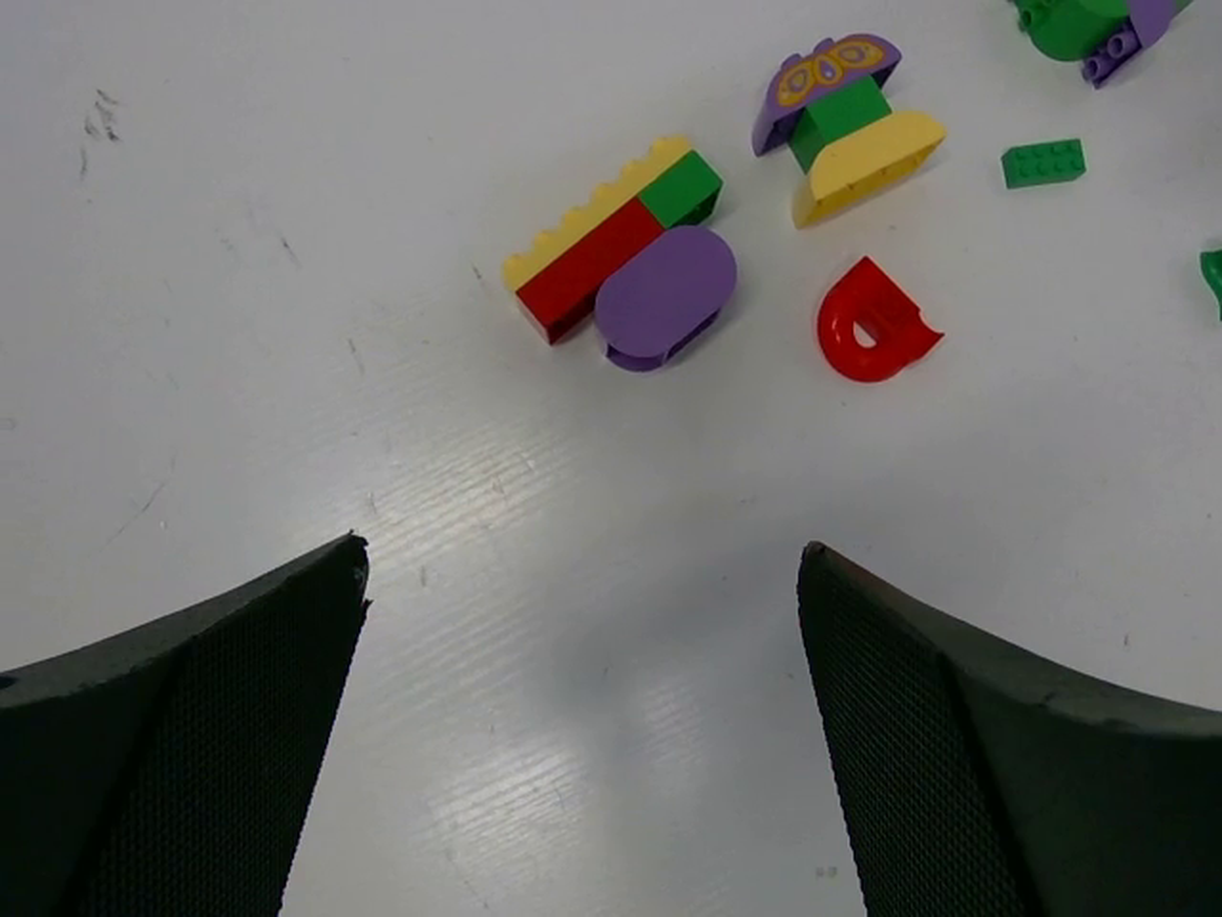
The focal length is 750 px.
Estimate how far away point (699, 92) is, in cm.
34.2
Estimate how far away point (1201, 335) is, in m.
0.336
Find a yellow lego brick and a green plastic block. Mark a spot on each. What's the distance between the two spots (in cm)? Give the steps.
Yellow lego brick: pixel (669, 151), depth ≈ 30.7 cm
Green plastic block: pixel (1041, 163), depth ≈ 33.1 cm
Offset across the image ≈ 16.9 cm
Depth offset = 33.1 - 30.7 = 2.4 cm
Distance = √(offset across the image² + depth offset²) = √(16.9² + 2.4²) = 17.1 cm
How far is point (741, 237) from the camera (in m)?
0.337
